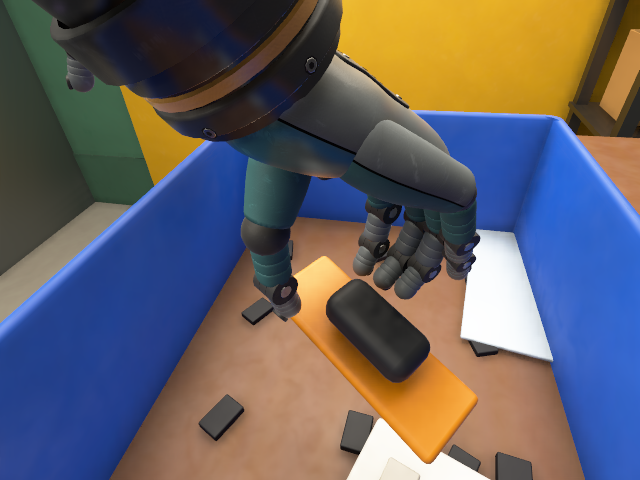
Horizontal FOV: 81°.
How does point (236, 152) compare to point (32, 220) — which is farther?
point (32, 220)

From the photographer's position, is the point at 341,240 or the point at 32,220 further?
the point at 32,220

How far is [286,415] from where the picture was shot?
346mm

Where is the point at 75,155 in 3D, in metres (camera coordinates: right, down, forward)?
(-1.309, -0.452, 2.007)

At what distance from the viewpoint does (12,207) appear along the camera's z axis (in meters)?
1.718

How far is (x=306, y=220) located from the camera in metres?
0.596

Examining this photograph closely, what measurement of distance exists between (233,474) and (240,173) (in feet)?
1.123

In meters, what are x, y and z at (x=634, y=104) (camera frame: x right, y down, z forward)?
(0.808, -0.348, 0.963)

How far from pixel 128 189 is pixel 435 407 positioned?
7.256ft

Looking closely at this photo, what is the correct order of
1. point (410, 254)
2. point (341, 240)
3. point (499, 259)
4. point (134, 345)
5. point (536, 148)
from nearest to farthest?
1. point (410, 254)
2. point (134, 345)
3. point (536, 148)
4. point (499, 259)
5. point (341, 240)

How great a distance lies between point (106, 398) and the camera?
296mm

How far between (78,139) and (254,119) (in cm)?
228.6

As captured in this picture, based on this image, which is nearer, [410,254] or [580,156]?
[410,254]

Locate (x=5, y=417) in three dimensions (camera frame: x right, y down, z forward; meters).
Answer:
(-0.182, 0.103, 0.217)

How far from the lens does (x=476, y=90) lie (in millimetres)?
1379

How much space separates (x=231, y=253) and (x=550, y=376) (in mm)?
386

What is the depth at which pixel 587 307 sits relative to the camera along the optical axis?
320 mm

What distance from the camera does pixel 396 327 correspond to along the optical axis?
7.89 inches

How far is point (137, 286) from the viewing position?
0.319m

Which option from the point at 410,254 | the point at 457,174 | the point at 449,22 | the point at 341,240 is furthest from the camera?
the point at 449,22

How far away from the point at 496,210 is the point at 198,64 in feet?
1.713

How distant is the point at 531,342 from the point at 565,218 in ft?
0.433

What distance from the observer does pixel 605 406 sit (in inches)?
11.04
